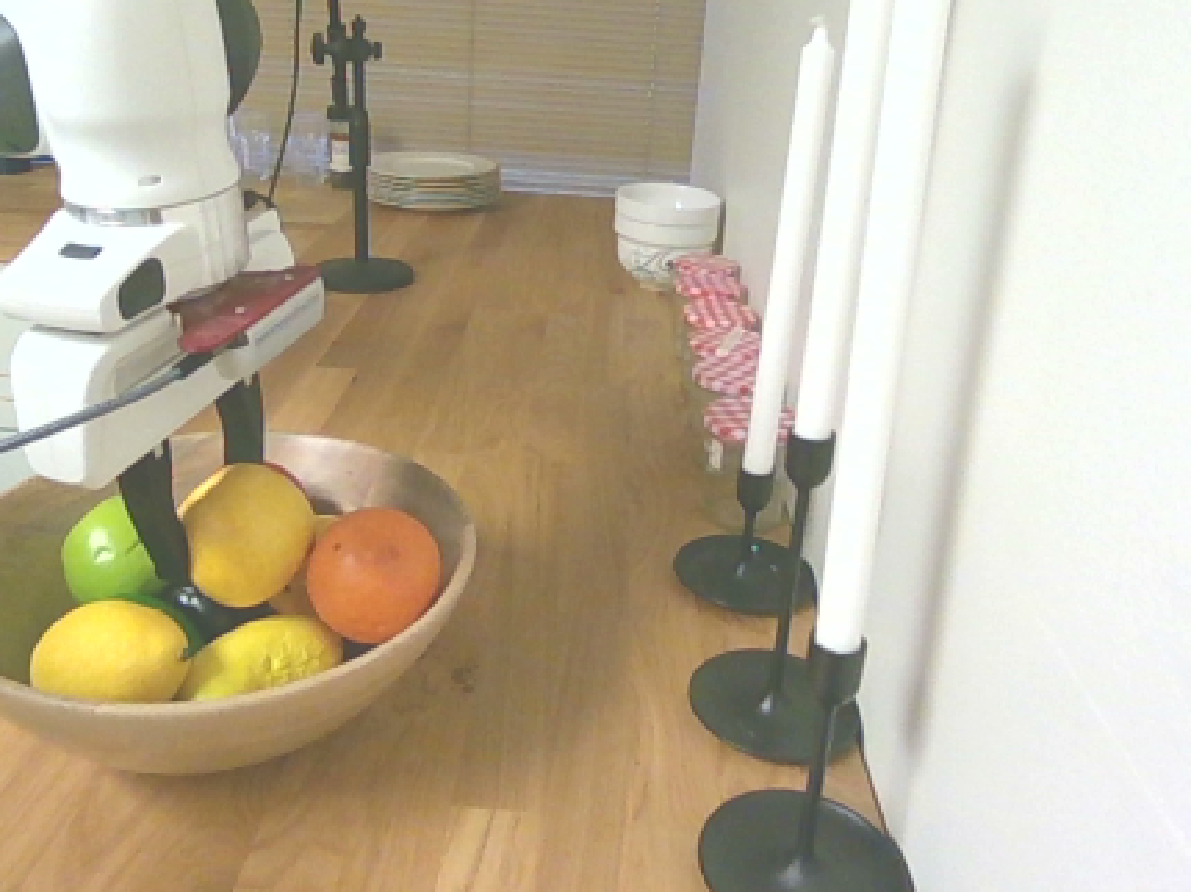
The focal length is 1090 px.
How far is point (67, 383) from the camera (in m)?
0.49
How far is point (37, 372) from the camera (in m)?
0.50
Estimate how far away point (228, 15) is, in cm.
61.2
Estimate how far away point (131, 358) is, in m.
0.54
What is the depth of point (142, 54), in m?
0.49
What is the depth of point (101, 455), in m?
0.52
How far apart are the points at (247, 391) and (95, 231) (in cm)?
15.2
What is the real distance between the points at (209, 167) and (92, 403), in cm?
12.5
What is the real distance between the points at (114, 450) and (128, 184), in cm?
12.9
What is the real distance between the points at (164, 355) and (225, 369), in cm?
5.3
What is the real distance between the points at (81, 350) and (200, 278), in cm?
7.0
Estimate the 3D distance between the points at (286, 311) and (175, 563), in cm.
15.7
